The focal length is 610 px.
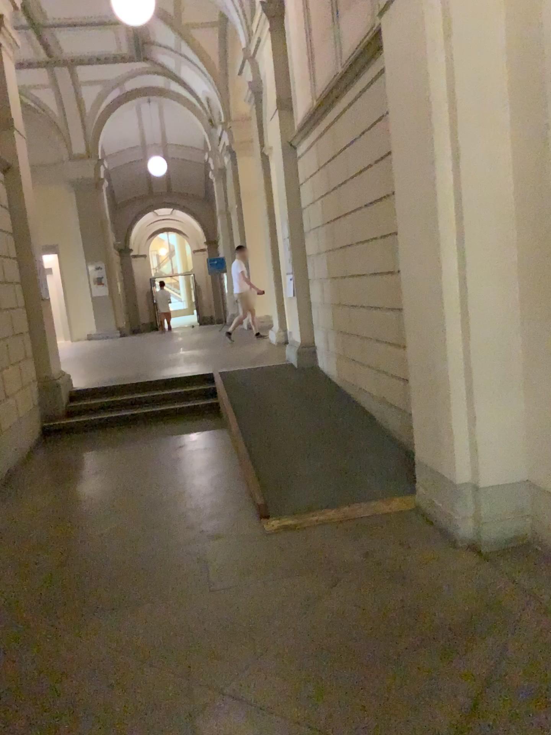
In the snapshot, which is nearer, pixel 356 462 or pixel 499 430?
pixel 499 430

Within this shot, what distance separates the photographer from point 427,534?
340 cm

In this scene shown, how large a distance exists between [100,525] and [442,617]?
236 centimetres

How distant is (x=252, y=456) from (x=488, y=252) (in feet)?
8.13

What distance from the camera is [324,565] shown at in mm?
3162

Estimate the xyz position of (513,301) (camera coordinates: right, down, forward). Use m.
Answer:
(1.17, -0.32, 3.02)

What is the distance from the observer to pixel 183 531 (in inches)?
149

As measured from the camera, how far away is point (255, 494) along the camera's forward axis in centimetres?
419

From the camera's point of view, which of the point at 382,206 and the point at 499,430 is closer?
the point at 499,430

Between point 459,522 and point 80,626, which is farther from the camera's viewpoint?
point 459,522

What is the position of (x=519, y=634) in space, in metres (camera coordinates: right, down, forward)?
(0.96, 1.06, 2.41)

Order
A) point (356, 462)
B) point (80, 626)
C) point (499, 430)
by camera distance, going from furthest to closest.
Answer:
1. point (356, 462)
2. point (499, 430)
3. point (80, 626)

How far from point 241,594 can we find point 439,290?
5.92 feet

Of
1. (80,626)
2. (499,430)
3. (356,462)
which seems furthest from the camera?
(356,462)

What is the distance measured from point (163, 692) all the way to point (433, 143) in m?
2.68

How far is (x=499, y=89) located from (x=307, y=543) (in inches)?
99.3

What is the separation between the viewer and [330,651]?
7.97 ft

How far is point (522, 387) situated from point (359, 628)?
56.1 inches

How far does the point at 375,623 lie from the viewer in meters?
2.59

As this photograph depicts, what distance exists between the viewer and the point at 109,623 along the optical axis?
2811 millimetres

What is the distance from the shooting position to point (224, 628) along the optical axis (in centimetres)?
267

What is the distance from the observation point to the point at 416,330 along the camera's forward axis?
138 inches

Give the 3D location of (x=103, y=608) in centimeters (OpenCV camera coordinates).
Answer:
(-84, 117, 295)
